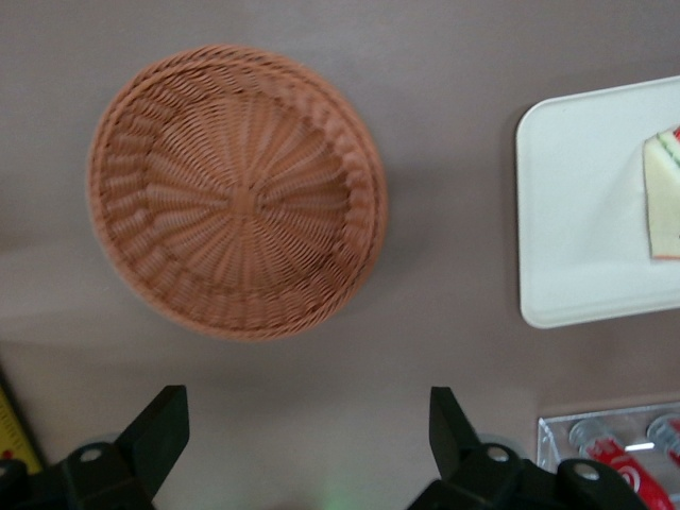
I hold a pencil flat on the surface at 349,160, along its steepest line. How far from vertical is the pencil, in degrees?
31
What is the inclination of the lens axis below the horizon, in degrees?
70
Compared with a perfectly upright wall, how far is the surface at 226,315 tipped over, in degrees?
35
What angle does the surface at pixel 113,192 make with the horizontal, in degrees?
58
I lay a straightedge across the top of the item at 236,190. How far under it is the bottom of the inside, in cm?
4.7
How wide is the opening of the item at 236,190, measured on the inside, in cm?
27.4
